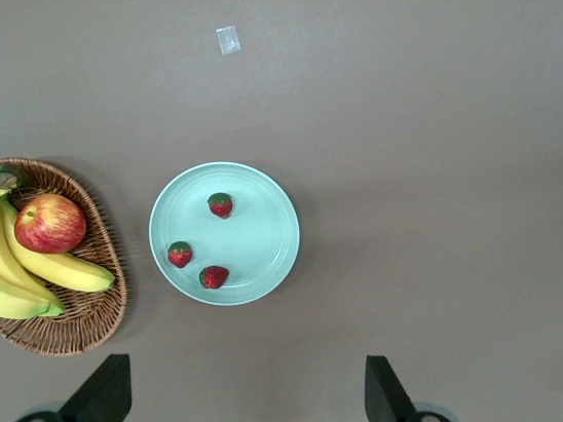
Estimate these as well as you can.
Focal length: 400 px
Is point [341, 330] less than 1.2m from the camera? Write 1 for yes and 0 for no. 1
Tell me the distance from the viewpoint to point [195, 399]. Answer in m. 0.609m
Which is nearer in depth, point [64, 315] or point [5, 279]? point [5, 279]
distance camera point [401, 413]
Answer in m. 0.113m
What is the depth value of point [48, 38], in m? 0.483m
